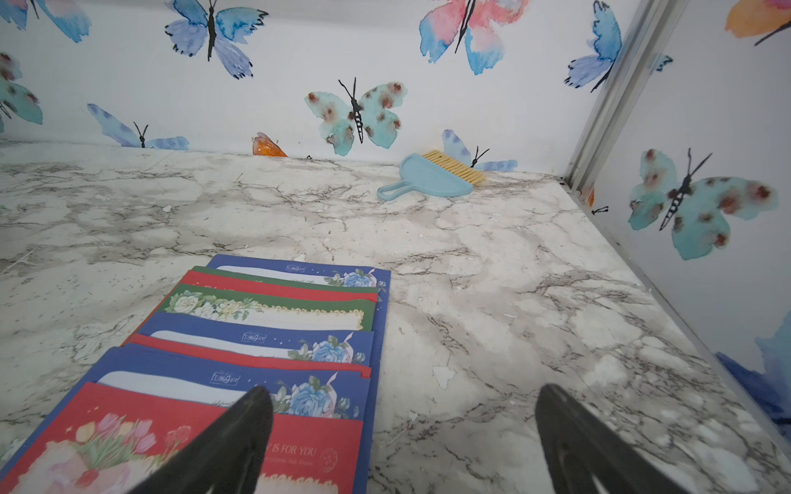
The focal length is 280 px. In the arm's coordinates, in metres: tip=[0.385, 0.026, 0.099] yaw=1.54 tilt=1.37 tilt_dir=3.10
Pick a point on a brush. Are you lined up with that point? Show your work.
Brush: at (428, 179)
Where the gripper would land if lowered straight down: (387, 484)
Error right in the image ~ 0.045 m
Error up in the image ~ 0.321 m
Image right, in the arm's axes = (cos(yaw), sin(yaw)) = (cos(1.54), sin(1.54)) = (0.031, 1.000)
Image up, in the arm's axes = (-sin(yaw), cos(yaw)) = (-1.000, 0.031)
Move = error right * image right + error up * image up = 0.045 * (0.031, 1.000) + 0.321 * (-1.000, 0.031) = (-0.320, 0.055) m
Goal = tip + move = (0.385, 0.026) + (-0.320, 0.055) = (0.065, 0.081) m
Length of the move = sqrt((-0.320)**2 + 0.055**2) = 0.325 m
Lined up (within 0.02 m)? 0.325 >= 0.02, so no
